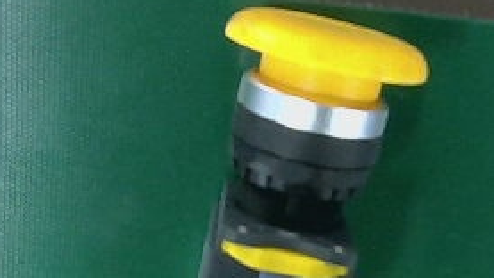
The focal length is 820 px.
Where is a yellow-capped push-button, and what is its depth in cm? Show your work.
Pixel: (334, 63)
Edge pixels: (229, 36), (416, 83)
Size in the image = √((416 - 229)² + (83 - 36)²) = 193 px
Actual size ≈ 3.8 cm
Depth = focal length × actual size / size in the image = 820 × 3.8 / 193 = 16.1 cm
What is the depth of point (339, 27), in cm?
15.8
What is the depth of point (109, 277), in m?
0.187
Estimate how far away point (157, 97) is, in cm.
17.8
